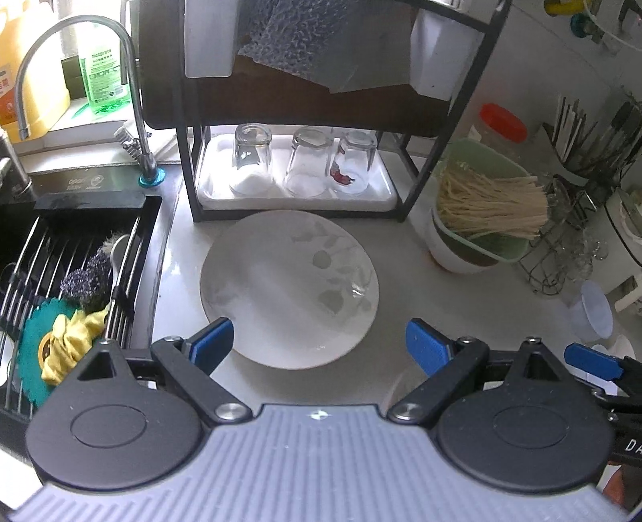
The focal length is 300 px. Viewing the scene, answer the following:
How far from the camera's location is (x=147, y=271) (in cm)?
30.8

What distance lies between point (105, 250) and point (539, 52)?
0.76m

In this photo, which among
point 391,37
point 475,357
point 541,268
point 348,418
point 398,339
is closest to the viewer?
point 348,418

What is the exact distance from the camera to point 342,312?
32.5 centimetres

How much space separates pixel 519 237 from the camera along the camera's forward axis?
12.20 inches

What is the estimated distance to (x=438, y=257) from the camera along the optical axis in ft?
1.17

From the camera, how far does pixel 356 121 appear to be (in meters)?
0.34

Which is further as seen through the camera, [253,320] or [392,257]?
[392,257]

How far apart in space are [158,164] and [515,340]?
1.927ft

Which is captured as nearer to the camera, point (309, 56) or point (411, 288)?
point (309, 56)

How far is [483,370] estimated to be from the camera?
85mm

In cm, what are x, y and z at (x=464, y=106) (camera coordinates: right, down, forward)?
(15.7, -15.9, 27.1)

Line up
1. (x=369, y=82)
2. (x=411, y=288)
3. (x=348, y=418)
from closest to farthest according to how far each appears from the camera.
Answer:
(x=348, y=418)
(x=369, y=82)
(x=411, y=288)

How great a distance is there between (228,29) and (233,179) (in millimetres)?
220

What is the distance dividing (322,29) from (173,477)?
28.4 centimetres

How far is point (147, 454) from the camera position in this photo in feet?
0.13

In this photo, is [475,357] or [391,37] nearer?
[475,357]

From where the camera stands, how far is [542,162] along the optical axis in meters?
0.43

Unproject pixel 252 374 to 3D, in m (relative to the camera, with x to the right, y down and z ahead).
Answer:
(-0.065, 0.117, 0.272)

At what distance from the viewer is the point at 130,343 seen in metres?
0.26

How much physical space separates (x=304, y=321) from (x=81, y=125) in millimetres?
516

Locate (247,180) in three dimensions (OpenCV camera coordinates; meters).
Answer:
(-0.097, -0.098, 0.391)

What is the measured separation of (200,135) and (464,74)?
12.46 inches
